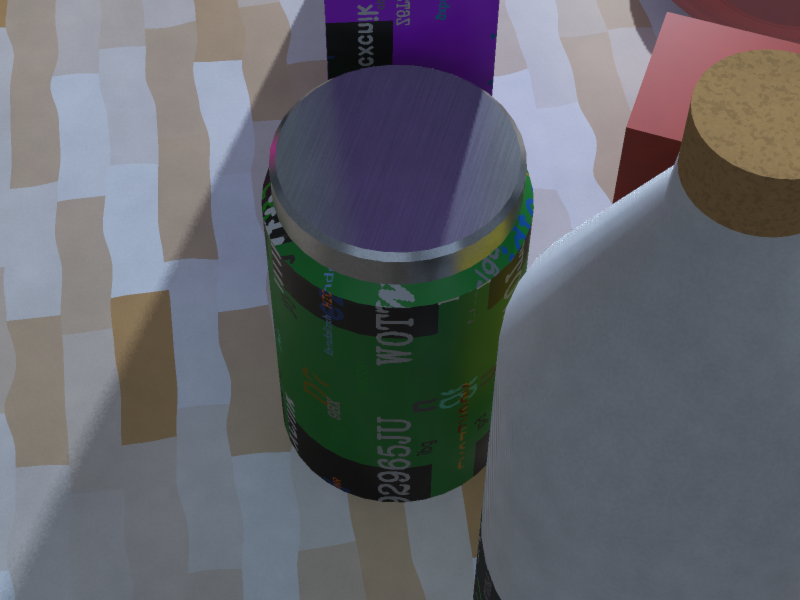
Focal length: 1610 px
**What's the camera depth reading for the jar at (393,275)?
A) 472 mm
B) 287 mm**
A

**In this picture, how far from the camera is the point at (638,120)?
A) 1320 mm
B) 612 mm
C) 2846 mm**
B

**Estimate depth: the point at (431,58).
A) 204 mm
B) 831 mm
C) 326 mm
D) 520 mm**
D

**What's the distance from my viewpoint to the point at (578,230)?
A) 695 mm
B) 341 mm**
B

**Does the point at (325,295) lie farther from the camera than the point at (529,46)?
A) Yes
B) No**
B

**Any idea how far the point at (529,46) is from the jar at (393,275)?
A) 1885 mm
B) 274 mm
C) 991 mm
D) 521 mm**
B

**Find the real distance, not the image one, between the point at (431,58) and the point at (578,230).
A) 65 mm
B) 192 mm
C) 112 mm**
B

